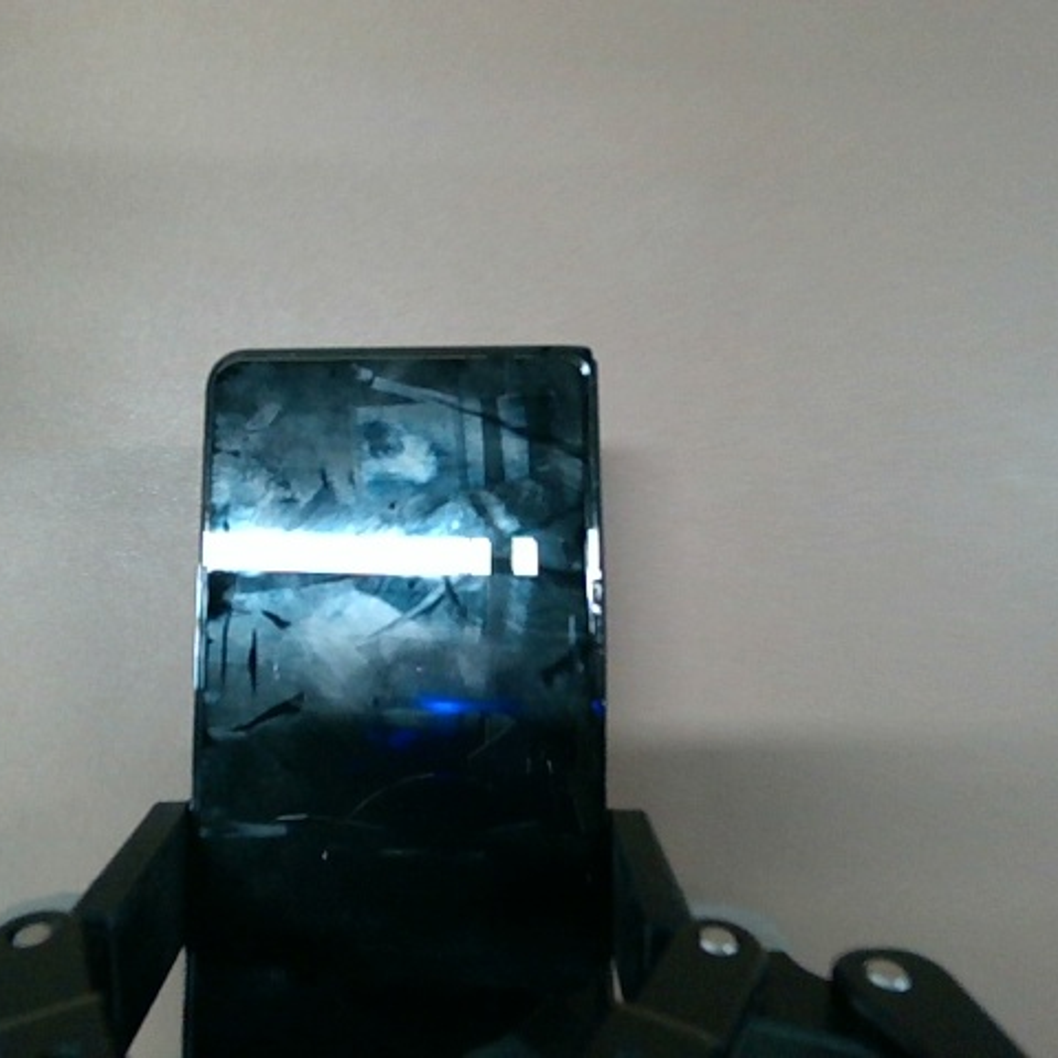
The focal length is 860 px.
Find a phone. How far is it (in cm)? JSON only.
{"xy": [402, 876], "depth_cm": 14.7}
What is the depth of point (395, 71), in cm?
21.8
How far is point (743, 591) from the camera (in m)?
0.207
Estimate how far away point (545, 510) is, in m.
0.154
